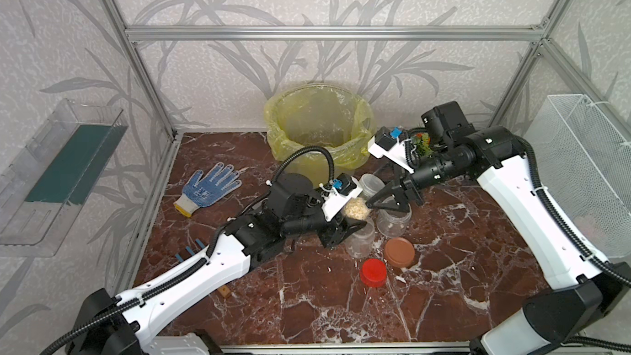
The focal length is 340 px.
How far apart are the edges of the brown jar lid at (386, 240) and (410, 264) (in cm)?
8.7
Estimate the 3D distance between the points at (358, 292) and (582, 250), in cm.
54.8
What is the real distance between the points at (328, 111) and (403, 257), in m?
0.456
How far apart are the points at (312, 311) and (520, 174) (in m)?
0.585
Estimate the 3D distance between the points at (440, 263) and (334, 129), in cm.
49.0
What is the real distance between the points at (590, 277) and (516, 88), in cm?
83.3
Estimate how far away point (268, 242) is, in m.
0.551
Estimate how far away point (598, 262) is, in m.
0.417
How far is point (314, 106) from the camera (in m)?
0.988
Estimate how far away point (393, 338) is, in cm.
80.0
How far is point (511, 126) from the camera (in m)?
1.164
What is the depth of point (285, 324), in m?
0.821
